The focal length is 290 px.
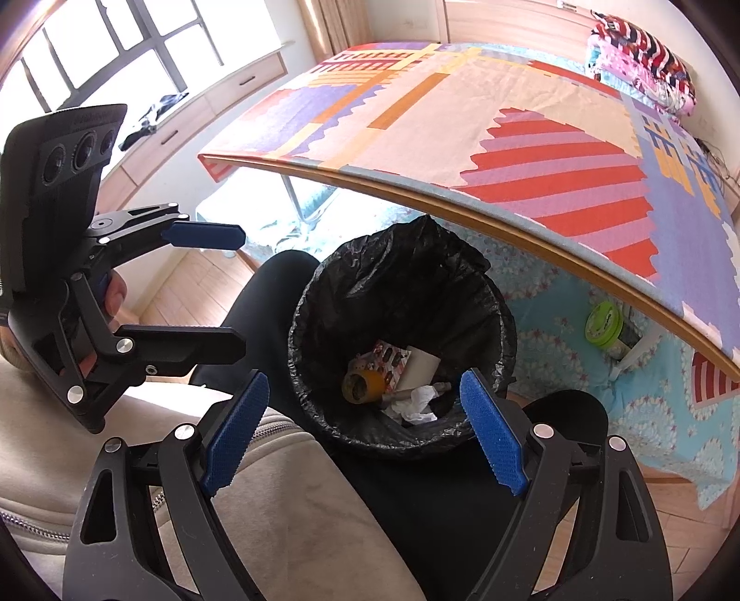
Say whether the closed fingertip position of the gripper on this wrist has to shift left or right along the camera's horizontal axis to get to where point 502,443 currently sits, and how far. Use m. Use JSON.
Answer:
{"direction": "right", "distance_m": 0.040}

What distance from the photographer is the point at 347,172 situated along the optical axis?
0.230m

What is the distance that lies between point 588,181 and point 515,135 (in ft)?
0.284

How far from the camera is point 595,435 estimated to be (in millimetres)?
234

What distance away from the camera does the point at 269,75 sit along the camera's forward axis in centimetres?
121.4

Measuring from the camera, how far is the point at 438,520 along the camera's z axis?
0.205 m

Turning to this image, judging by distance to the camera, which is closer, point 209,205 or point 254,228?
point 254,228

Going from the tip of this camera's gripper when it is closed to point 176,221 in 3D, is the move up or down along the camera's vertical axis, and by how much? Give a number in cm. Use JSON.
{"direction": "up", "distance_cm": 8.7}

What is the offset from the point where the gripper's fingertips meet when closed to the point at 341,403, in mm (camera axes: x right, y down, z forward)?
(-35, 85, 198)

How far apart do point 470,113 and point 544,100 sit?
12.9 cm

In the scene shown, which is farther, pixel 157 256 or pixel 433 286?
pixel 157 256

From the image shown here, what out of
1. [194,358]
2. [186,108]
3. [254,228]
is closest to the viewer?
[194,358]

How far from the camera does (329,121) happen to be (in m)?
0.292

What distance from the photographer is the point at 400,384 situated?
38.4 cm

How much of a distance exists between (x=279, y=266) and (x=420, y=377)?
275 millimetres

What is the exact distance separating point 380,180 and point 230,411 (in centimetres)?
20.0

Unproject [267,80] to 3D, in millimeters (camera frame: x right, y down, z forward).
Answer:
(-605, -1320, 1226)

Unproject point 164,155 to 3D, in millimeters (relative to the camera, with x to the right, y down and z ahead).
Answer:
(-1023, -733, 1003)

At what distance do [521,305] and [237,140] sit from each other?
0.504m

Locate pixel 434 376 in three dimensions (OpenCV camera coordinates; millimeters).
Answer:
(95, 107, 394)

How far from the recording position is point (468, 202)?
7.34 inches

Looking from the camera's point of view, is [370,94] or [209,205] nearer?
[370,94]

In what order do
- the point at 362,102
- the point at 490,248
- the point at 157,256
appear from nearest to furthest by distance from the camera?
the point at 362,102 < the point at 490,248 < the point at 157,256

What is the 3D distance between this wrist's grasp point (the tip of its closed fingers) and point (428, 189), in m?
0.146

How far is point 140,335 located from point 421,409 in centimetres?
33.6

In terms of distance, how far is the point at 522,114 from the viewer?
0.235 m

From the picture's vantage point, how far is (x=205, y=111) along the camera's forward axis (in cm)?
105.1
